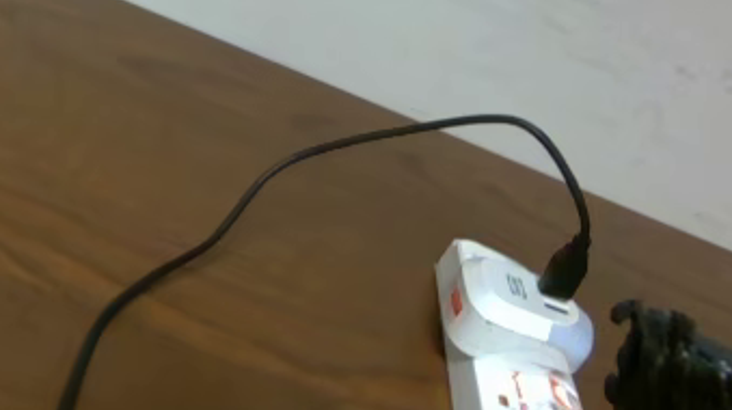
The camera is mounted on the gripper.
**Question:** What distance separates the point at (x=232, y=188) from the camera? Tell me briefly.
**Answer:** Along the camera's viewing axis, the point at (x=232, y=188) is 42.5 cm out.

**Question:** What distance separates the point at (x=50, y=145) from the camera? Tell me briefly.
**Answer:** Along the camera's viewing axis, the point at (x=50, y=145) is 38.2 cm out.

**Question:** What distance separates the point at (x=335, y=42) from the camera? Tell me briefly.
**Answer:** Along the camera's viewing axis, the point at (x=335, y=42) is 59.4 cm out.

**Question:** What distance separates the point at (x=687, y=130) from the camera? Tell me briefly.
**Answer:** Along the camera's viewing axis, the point at (x=687, y=130) is 64.2 cm out.

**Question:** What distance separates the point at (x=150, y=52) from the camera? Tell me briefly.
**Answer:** Along the camera's viewing axis, the point at (x=150, y=52) is 51.8 cm out.

